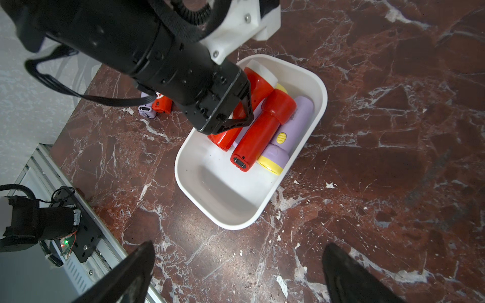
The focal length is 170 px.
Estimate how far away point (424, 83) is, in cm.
25.5
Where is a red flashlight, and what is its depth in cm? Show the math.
Position in the image: (278, 106)
Opposite edges: (234, 164), (288, 95)
Span in pixels = sqrt((288 - 234)^2 + (164 - 95)^2) = 88 px
Real span: about 12.1 cm
Distance = focal length * real span / span in pixels = 170 * 12.1 / 88 = 23.4 cm
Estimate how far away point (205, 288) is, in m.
0.289
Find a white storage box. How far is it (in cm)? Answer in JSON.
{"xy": [231, 195], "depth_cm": 30.9}
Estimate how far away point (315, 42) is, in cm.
32.5
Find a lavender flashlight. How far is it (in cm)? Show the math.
Position in the image: (273, 159)
Opposite edges: (267, 169), (310, 99)
Span in pixels = sqrt((310 - 267)^2 + (169 - 99)^2) = 82 px
Real span: about 12.2 cm
Distance = focal length * real span / span in pixels = 170 * 12.2 / 82 = 25.3 cm
